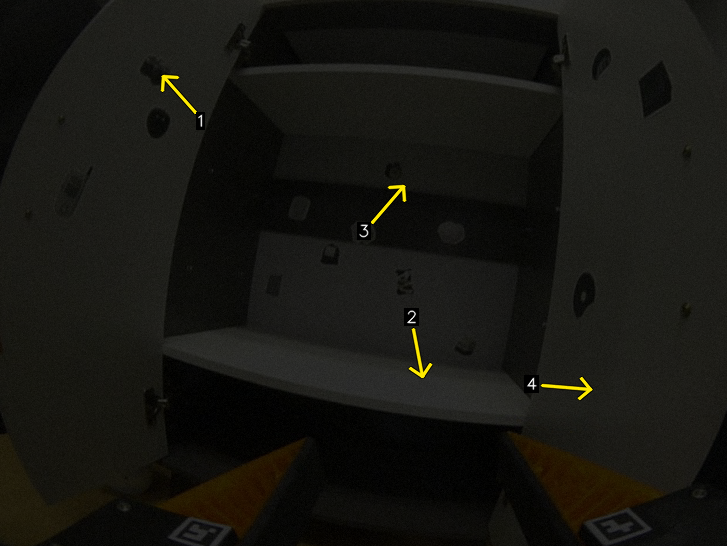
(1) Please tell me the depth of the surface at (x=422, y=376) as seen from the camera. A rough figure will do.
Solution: 21 in
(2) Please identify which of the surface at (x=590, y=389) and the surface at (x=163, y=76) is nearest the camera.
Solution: the surface at (x=590, y=389)
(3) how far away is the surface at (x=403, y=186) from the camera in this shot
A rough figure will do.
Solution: 27 in
